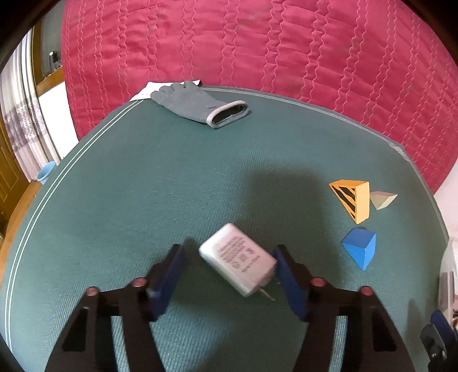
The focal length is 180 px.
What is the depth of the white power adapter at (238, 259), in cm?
11.3
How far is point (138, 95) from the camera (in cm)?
31.1
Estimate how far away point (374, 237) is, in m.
0.122
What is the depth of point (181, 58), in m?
0.313
